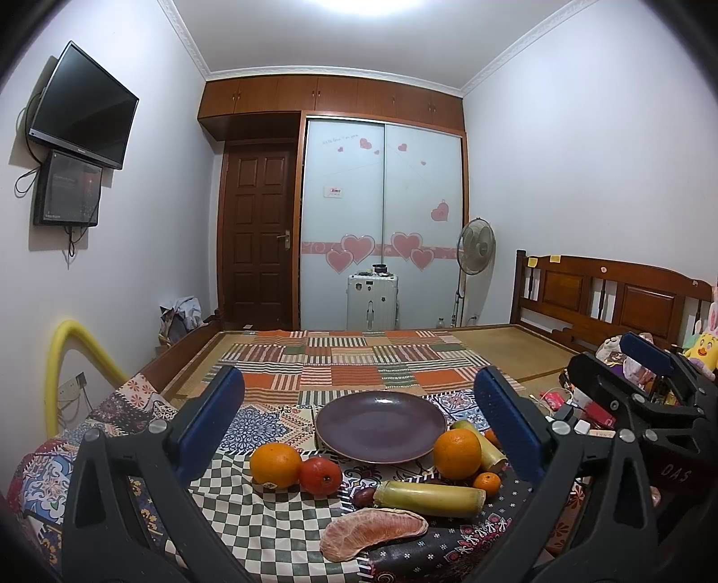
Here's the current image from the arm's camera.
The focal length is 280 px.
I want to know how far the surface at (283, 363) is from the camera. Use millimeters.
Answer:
Around 1049 millimeters
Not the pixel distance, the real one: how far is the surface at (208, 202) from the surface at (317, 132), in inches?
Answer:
Around 54.6 inches
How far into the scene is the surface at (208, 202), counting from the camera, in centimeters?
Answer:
Around 253.7 centimeters
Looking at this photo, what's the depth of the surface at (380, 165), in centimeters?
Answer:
Around 222.3 centimeters
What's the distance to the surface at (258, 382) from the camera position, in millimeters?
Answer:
Around 883 millimeters
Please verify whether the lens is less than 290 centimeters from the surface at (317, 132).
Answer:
Yes
